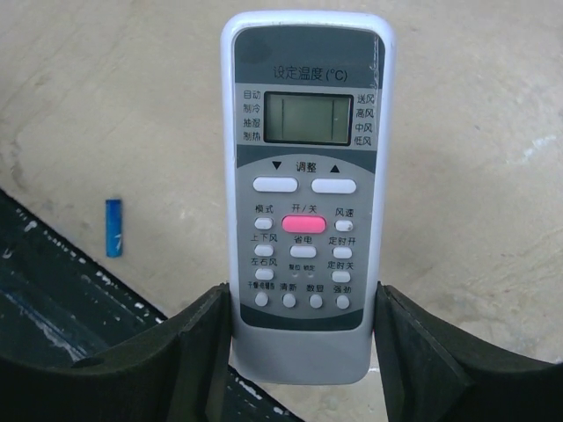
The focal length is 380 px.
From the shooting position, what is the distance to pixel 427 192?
0.764 ft

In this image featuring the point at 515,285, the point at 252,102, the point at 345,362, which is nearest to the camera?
the point at 252,102

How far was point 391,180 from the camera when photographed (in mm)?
239

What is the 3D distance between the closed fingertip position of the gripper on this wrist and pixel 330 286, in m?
0.02

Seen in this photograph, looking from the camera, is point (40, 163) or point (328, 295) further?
point (40, 163)

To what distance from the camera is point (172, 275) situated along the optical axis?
284 mm

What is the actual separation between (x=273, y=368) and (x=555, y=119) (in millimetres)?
211

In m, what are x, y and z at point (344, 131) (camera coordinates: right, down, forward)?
(0.020, -0.025, 0.118)

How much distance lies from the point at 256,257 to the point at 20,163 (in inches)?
10.82

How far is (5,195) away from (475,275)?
14.11 inches

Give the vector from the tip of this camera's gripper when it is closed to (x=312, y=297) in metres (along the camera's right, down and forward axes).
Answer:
(0.002, 0.002, -0.015)

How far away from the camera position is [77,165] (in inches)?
11.85

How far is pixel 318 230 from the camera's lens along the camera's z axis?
0.13 meters

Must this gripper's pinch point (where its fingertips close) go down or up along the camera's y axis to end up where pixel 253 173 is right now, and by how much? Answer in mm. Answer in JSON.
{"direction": "up", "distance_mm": 40}

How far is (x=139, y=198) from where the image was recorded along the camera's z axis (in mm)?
288

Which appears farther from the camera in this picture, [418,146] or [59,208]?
[59,208]

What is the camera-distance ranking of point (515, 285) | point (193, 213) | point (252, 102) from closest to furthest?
point (252, 102) < point (515, 285) < point (193, 213)

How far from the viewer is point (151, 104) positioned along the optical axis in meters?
0.28

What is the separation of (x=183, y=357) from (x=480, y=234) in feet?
0.67

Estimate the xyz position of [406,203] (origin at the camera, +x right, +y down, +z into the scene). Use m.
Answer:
(0.080, -0.005, 0.237)

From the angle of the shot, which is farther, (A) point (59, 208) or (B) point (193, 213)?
(A) point (59, 208)

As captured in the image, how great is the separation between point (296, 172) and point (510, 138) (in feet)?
0.55

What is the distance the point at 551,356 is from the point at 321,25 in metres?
0.23

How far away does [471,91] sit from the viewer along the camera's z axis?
224 millimetres

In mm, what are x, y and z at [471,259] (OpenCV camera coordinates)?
(118, 30, 227)

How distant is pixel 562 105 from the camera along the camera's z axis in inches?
8.28

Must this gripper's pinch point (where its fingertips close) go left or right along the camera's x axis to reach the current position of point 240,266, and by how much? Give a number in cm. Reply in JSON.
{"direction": "left", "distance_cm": 2.3}
